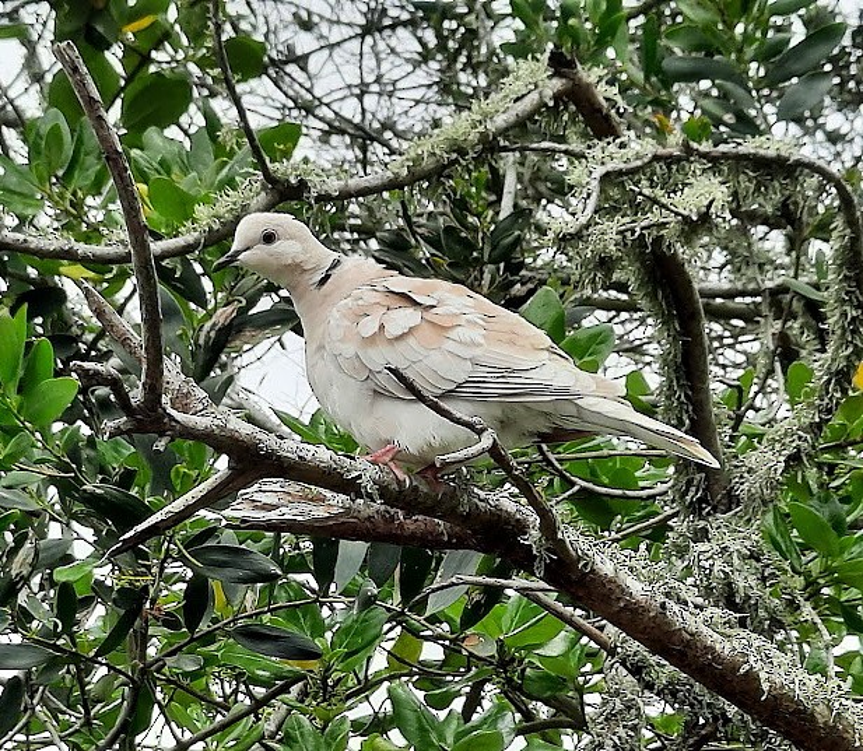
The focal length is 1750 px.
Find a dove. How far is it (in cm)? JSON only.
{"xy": [431, 355], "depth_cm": 93.9}
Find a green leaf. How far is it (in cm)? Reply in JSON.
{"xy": [234, 564], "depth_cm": 92.6}
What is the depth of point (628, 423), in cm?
87.6
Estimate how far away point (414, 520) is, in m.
0.85
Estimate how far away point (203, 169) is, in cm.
114.3
